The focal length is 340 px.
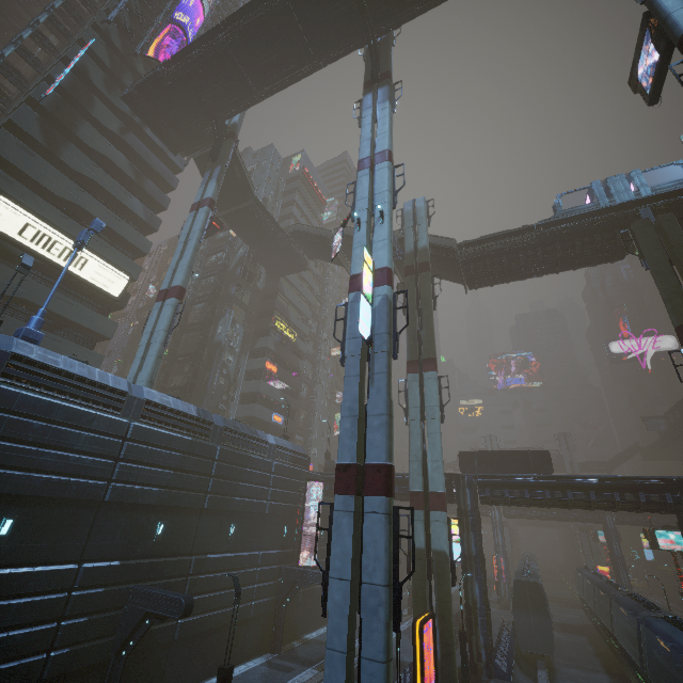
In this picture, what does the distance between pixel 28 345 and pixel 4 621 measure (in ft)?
33.0

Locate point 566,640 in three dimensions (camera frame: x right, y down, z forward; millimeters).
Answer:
(22818, 30406, 34688)

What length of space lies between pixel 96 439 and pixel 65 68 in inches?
1213

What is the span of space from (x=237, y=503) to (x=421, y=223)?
89.0ft

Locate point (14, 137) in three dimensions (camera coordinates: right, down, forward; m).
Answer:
(-23.06, -14.41, 24.08)

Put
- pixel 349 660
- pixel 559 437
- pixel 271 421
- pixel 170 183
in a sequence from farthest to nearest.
pixel 559 437
pixel 271 421
pixel 170 183
pixel 349 660

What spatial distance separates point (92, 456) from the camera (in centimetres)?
1535

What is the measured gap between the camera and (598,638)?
119 ft

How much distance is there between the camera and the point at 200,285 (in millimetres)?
45562

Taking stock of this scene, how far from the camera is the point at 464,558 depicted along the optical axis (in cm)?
2484

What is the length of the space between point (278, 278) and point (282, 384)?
48.8ft

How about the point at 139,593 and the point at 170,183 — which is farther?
the point at 170,183

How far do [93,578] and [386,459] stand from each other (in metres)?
13.7

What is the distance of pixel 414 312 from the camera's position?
89.9 feet

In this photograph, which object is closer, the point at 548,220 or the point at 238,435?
the point at 238,435

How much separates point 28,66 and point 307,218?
4526cm

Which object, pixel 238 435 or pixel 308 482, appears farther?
pixel 308 482

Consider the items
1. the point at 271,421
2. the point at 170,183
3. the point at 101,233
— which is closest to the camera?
the point at 101,233

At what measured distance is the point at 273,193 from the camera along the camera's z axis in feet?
174

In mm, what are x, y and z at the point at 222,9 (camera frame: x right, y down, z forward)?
(-17030, -47577, 48875)

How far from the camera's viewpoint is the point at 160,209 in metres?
35.0

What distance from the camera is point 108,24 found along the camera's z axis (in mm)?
29781

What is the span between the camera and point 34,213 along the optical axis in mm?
24062
